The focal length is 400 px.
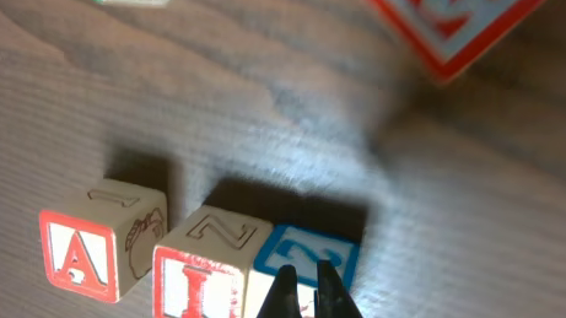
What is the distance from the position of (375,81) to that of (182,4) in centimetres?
6.6

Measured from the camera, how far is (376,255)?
134mm

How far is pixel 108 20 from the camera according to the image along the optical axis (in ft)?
0.451

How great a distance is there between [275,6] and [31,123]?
0.112 metres

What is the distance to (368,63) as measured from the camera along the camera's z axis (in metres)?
0.116

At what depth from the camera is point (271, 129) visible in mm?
132

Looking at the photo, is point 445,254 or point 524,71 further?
point 445,254

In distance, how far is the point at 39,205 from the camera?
174 mm

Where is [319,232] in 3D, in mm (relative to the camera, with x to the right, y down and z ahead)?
(13, 25, 138)

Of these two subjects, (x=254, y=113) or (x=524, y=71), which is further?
(x=254, y=113)

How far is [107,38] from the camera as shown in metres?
0.140

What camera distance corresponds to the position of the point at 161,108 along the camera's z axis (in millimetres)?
142

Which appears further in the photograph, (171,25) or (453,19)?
(171,25)

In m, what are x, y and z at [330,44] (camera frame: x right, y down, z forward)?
(0.014, -0.034, 0.118)

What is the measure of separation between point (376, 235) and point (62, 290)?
148mm

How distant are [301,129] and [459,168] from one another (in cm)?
5.0

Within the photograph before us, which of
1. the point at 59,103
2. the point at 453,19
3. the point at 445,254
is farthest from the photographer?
the point at 59,103

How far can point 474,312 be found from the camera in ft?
0.426

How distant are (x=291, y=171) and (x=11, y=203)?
0.131 metres

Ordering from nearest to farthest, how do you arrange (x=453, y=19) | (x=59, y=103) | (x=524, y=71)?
(x=453, y=19), (x=524, y=71), (x=59, y=103)

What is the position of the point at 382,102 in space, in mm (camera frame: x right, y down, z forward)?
(30, -17, 119)

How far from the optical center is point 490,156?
11.4cm

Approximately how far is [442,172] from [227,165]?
2.80 inches
